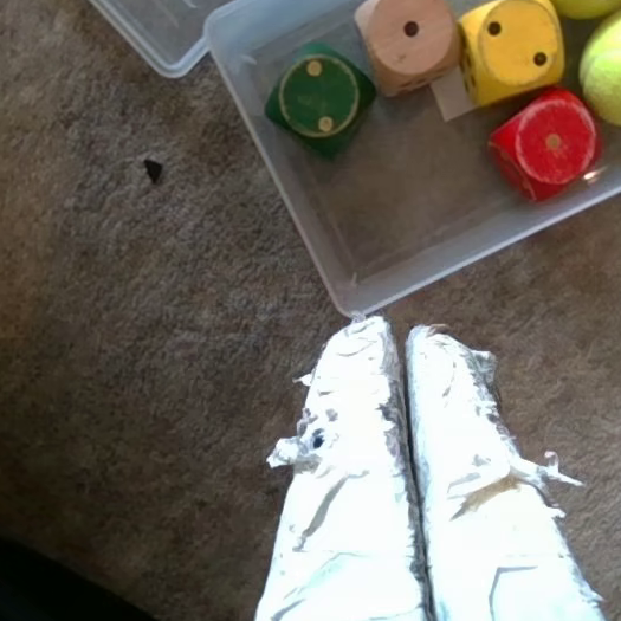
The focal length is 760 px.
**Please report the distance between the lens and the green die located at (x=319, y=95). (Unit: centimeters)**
The green die located at (x=319, y=95) sits about 42.7 centimeters away.

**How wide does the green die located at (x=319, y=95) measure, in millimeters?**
Best guess: 50 millimeters.

